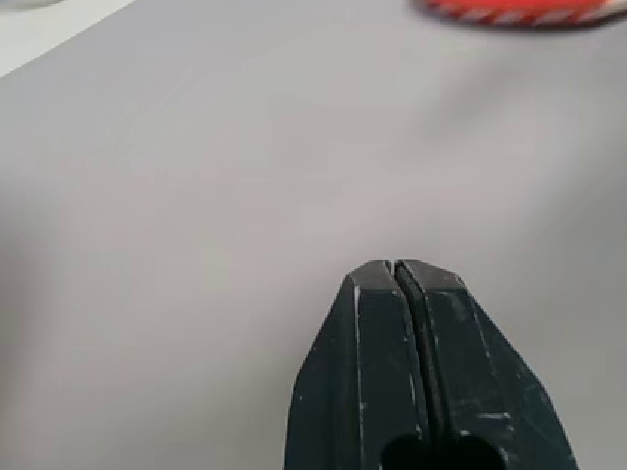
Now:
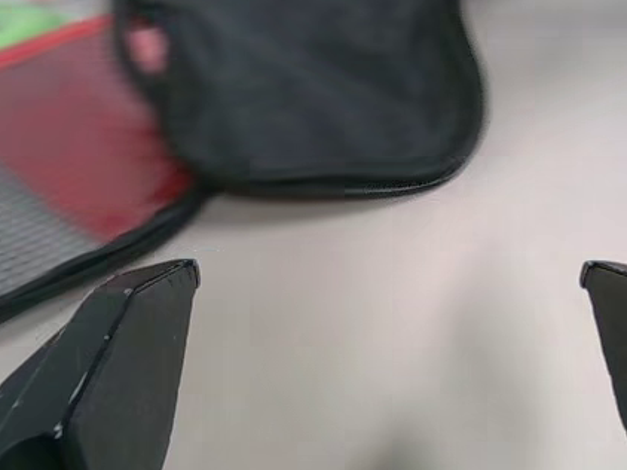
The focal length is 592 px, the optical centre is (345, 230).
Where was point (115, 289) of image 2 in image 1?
on the gripper
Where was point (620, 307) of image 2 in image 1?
on the gripper
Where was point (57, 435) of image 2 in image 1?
on the gripper
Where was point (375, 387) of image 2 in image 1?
out of view
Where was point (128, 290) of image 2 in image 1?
on the gripper
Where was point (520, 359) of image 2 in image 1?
out of view
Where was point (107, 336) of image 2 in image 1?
on the gripper
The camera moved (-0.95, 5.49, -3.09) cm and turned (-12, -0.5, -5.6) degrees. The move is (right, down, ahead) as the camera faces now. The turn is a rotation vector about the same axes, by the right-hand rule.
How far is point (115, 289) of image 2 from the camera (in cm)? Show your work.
In image 1: it moves with the camera, so can't triangulate
Depth by eye ≈ 7.8 cm
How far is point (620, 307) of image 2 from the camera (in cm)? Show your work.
In image 1: it moves with the camera, so can't triangulate
Depth by eye ≈ 9.3 cm
